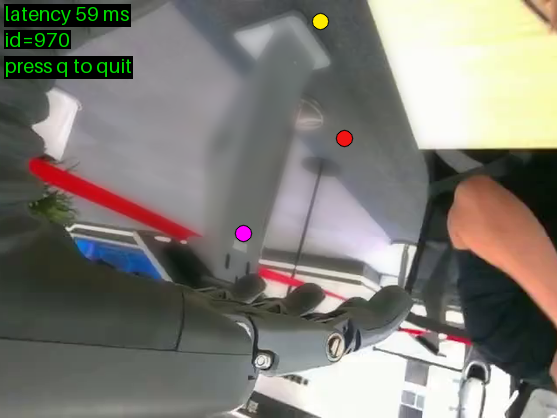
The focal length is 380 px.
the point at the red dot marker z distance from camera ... 2.26 m
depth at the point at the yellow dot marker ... 1.45 m
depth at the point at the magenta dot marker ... 1.31 m
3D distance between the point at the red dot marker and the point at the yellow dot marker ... 0.90 m
